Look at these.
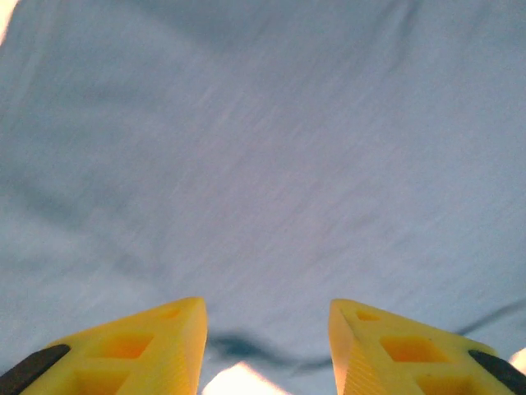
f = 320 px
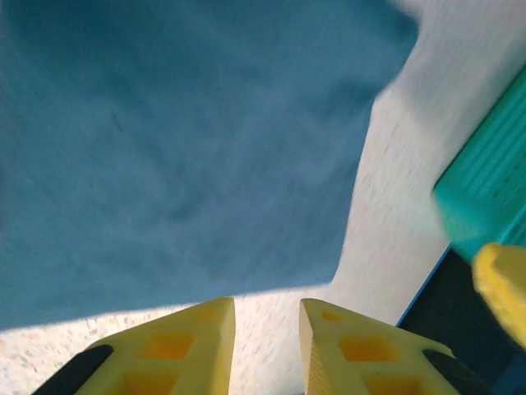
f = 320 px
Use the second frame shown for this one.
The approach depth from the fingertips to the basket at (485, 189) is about 29 centimetres.
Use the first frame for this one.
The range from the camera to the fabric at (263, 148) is 23 centimetres.
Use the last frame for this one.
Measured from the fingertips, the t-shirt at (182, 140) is 10 centimetres away.
